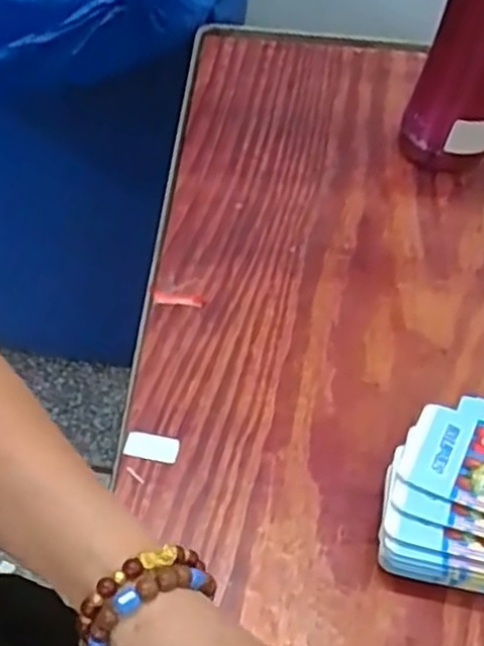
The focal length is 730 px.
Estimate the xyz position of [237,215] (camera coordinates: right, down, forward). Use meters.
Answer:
(-0.005, -0.079, 0.584)

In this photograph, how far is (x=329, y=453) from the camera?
45.0cm

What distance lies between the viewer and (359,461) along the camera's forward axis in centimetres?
44.6

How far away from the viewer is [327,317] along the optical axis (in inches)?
20.53

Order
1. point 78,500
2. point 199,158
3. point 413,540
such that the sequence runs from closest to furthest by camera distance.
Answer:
point 78,500 → point 413,540 → point 199,158

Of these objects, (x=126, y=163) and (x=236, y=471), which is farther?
(x=126, y=163)

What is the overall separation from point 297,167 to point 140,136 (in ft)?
0.742

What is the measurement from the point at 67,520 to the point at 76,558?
1.8 centimetres

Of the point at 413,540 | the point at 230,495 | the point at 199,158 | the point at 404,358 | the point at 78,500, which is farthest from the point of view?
the point at 199,158

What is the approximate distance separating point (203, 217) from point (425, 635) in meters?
0.338

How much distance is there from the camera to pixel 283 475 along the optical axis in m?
0.439

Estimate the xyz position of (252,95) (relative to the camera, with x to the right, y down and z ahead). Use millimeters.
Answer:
(6, -193, 684)

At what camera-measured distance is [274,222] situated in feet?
1.898

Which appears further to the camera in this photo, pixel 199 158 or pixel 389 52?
pixel 389 52

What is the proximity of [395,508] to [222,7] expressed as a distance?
1.982ft

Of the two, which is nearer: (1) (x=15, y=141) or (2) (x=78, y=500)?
(2) (x=78, y=500)

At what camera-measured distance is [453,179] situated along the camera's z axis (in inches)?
24.59

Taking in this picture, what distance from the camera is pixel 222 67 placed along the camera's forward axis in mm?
717

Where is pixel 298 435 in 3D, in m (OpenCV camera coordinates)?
(0.035, 0.070, 0.456)

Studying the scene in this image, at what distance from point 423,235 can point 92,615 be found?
1.349ft

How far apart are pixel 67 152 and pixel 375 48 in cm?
32.6

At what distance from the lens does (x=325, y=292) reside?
53.8 cm

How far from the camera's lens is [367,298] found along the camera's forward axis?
53.5 centimetres
